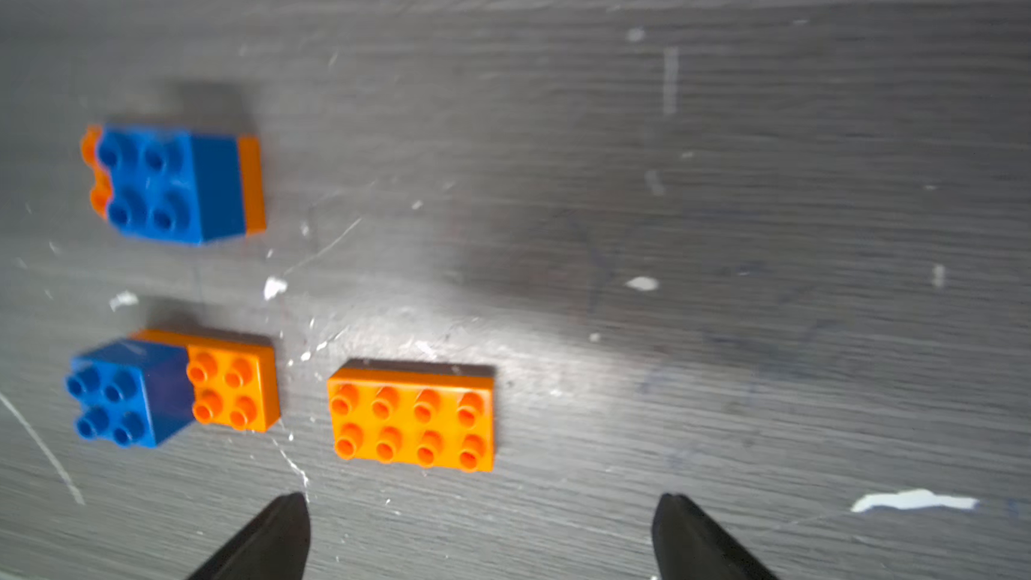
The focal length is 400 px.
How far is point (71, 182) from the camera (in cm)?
16.3
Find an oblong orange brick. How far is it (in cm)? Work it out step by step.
Position in the image: (412, 417)
Edge pixels: (330, 411), (495, 420)
Span in pixels = √((495 − 330)² + (420 − 411)²) = 165 px
Physical span ≈ 6.1 cm
Distance from the camera = focal length × physical span ÷ span in pixels = 400 × 6.1 ÷ 165 = 14.8 cm
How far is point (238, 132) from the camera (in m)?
0.144
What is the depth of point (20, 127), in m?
0.162
